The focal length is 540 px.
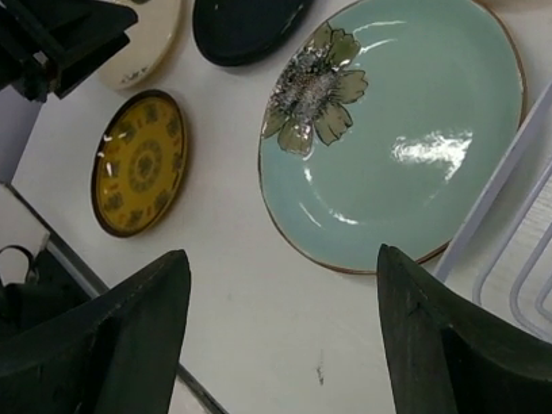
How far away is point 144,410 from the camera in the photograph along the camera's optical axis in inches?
4.32

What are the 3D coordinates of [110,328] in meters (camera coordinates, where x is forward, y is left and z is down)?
(0.093, 0.028, 0.021)

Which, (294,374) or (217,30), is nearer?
(294,374)

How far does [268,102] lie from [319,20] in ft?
0.26

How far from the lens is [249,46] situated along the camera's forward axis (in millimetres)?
464

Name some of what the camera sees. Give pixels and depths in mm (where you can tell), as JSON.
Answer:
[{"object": "cream plate", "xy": [144, 25]}, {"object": "teal plate", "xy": [394, 126], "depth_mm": 363}]

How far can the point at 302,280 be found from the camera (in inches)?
15.45

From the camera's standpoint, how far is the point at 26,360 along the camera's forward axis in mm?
77

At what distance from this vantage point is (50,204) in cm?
66.7

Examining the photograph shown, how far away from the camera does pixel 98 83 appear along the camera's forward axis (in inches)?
25.48

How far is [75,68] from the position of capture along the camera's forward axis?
44.5 cm

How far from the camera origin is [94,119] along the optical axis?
2.093 feet

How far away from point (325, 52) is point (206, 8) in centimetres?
17.0

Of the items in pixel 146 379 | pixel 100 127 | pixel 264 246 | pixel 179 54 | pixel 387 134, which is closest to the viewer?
pixel 146 379

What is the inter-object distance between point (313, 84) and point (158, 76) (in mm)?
223

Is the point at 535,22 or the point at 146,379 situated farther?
the point at 535,22

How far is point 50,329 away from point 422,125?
0.30 m

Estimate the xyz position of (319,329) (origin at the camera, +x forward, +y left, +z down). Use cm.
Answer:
(37.5, -3.1, 8.5)
